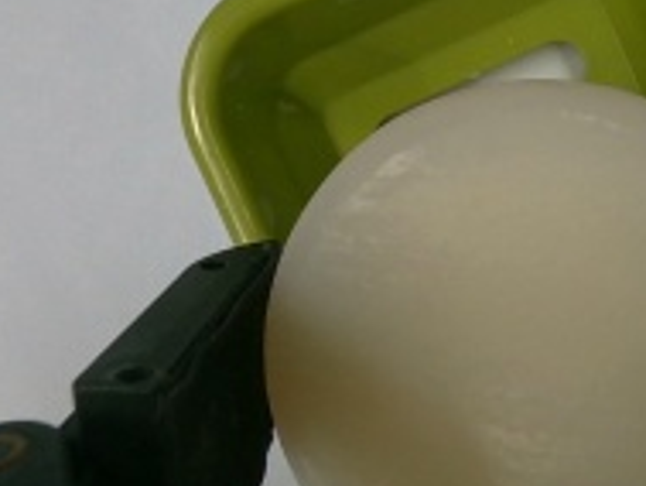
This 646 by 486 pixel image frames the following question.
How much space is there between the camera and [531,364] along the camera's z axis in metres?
0.074

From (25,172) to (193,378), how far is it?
116 millimetres

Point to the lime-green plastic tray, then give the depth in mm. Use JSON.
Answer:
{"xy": [251, 80], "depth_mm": 131}

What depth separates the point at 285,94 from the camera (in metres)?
0.140

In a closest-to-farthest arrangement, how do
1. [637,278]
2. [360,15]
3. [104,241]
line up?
[637,278] < [360,15] < [104,241]

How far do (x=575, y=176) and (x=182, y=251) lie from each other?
10.7 centimetres

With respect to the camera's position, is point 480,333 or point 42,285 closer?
point 480,333

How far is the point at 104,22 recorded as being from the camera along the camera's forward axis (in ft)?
0.544

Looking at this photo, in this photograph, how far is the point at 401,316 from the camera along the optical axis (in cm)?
7.8

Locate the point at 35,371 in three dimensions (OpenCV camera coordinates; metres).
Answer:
(-0.061, 0.028, 0.175)

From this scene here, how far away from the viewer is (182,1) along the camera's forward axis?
16.1 cm

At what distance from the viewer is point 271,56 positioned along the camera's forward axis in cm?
13.1

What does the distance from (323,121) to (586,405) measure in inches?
3.45

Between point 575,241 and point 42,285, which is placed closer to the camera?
point 575,241

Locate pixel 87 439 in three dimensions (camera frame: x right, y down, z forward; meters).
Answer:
(-0.020, 0.017, 0.070)

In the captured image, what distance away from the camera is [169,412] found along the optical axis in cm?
6.8

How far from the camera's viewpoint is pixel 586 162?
0.072 m

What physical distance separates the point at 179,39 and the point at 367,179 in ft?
0.316
